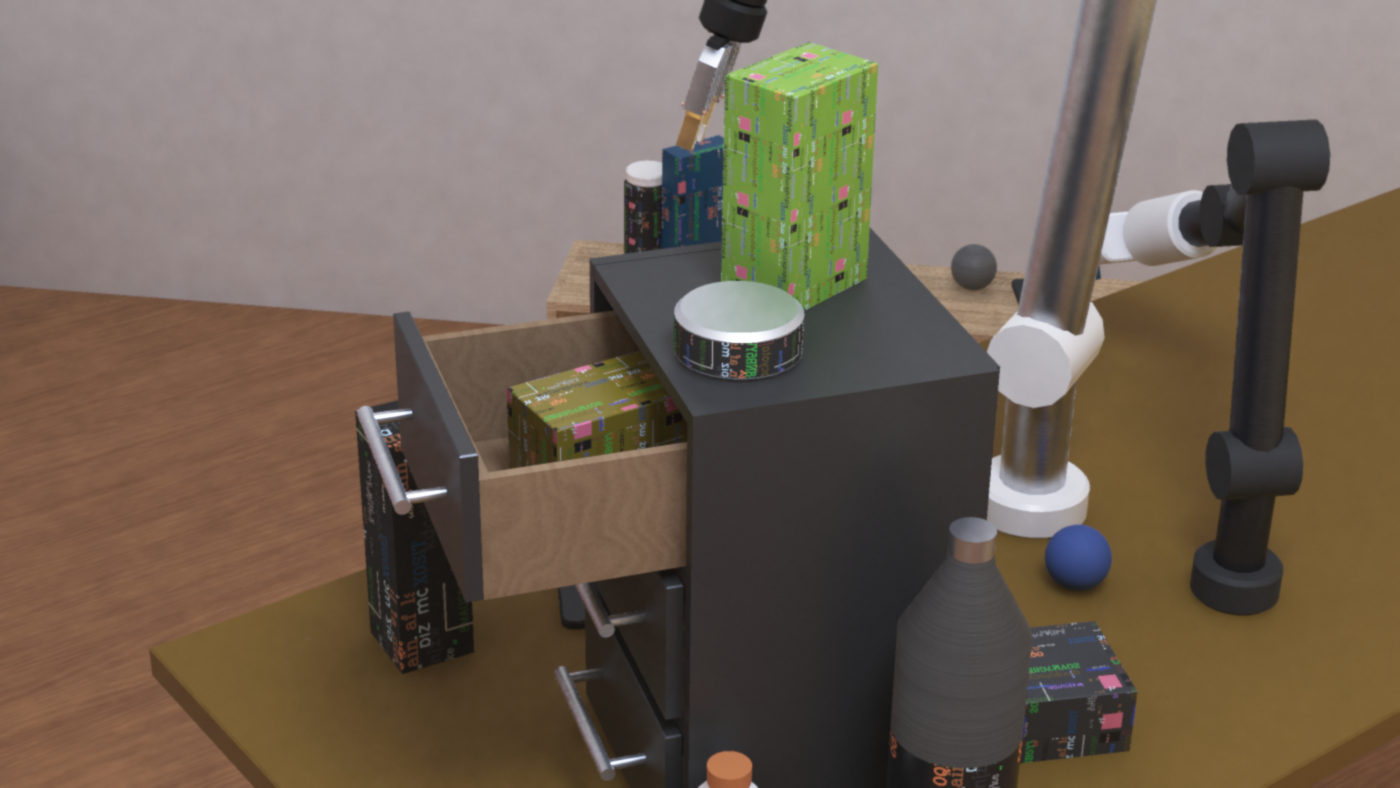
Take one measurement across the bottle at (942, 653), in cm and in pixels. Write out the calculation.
True size ≈ 8.5 cm
Edge pixels: (896, 650), (1029, 659)
Size in the image = √((1029 − 896)² + (659 − 650)²) = 133 px
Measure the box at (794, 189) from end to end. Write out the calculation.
True size ≈ 17.0 cm
Edge pixels: (789, 293), (803, 44)
Size in the image = √((803 − 789)² + (293 − 44)²) = 249 px
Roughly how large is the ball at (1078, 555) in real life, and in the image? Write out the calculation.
True size ≈ 5.6 cm
Edge pixels: (1078, 524), (1078, 590)
Size in the image = 590 − 524 = 66 px
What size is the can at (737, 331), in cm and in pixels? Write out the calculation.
True size ≈ 8.3 cm
Edge pixels: (674, 331), (803, 331)
Size in the image = 803 − 674 = 129 px
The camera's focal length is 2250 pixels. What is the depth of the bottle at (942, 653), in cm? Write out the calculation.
Depth = focal length × true size ÷ size in the image = 2250 × 8.5 ÷ 133 = 143.8 cm
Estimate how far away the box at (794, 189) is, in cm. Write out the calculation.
Depth = focal length × true size ÷ size in the image = 2250 × 17.0 ÷ 249 = 153.6 cm
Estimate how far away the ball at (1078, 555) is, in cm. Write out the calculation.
Depth = focal length × true size ÷ size in the image = 2250 × 5.6 ÷ 66 = 190.9 cm
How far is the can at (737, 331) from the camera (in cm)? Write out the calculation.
Depth = focal length × true size ÷ size in the image = 2250 × 8.3 ÷ 129 = 144.8 cm
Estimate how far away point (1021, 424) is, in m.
1.974
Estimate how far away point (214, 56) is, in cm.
417.1
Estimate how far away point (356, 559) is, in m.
3.624
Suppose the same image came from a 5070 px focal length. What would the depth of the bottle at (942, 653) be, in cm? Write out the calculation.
Depth = focal length × true size ÷ size in the image = 5070 × 8.5 ÷ 133 = 324.0 cm
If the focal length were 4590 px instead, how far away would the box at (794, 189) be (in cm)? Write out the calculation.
Depth = focal length × true size ÷ size in the image = 4590 × 17.0 ÷ 249 = 313.4 cm
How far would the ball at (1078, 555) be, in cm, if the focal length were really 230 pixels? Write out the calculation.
Depth = focal length × true size ÷ size in the image = 230 × 5.6 ÷ 66 = 19.5 cm
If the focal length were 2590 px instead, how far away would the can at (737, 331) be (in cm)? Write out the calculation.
Depth = focal length × true size ÷ size in the image = 2590 × 8.3 ÷ 129 = 166.6 cm
